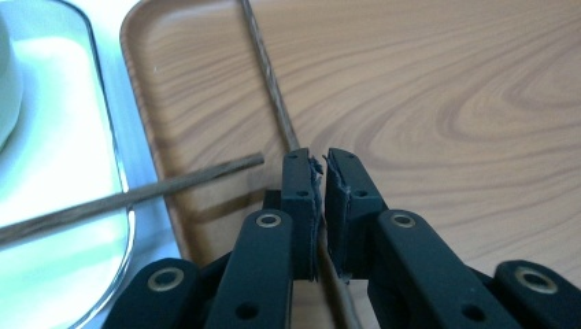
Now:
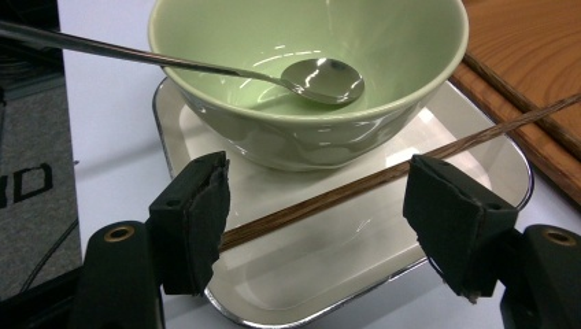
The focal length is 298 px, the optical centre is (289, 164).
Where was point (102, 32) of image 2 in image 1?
out of view
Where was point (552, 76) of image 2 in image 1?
[291, 112]
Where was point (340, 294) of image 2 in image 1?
out of view
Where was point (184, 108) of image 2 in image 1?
out of view
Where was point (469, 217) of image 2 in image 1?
on the gripper
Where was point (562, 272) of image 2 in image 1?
on the gripper
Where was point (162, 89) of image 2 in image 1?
out of view
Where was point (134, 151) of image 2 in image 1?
out of view
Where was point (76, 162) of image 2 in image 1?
out of view
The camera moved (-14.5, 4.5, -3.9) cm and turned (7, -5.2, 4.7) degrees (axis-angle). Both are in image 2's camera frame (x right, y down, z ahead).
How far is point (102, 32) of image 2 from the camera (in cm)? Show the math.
Same point in image 1: out of view, so can't triangulate
Depth by eye: about 22.2 cm
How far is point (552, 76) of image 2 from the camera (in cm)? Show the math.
Same point in image 1: (291, 112)
Lens distortion: small
Without the rotation = (291, 112) rotated by (-7, 5.2, -4.7) degrees = (315, 148)
Parallax in x = 315 - 552 = -237 px
Pixels from centre = 315 - 289 = 26 px
Depth = (focal length * move right - pixels from centre * move ahead) / parallax = (298 * (-14.5) - 26 * (-3.9)) / (-237) = (-4321 - (-101.4)) / (-237) = -4219.6 / (-237) = 17.8 cm
